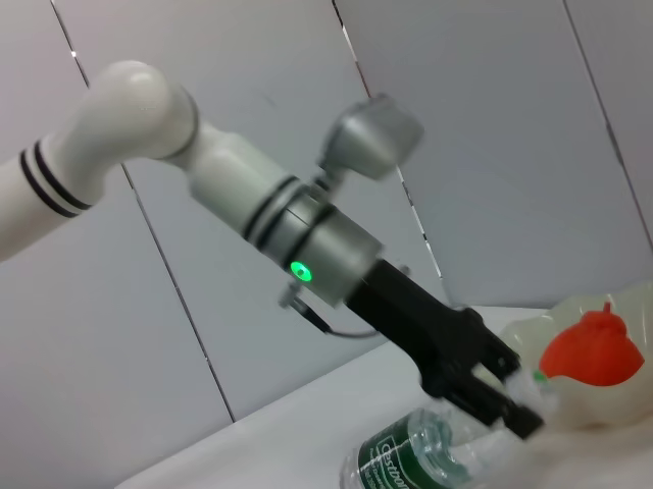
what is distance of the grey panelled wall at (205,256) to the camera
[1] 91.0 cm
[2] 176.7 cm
[1] 91.0 cm
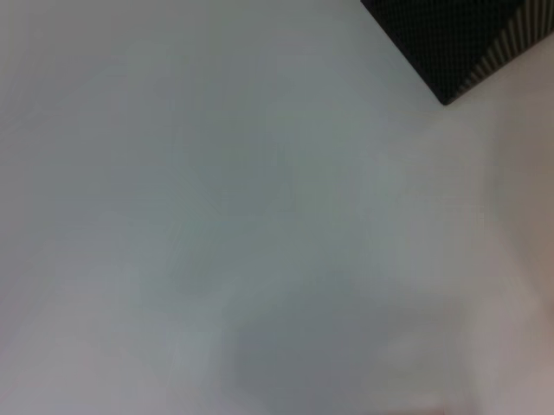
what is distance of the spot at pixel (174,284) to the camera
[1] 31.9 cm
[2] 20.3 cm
[2] 20.3 cm
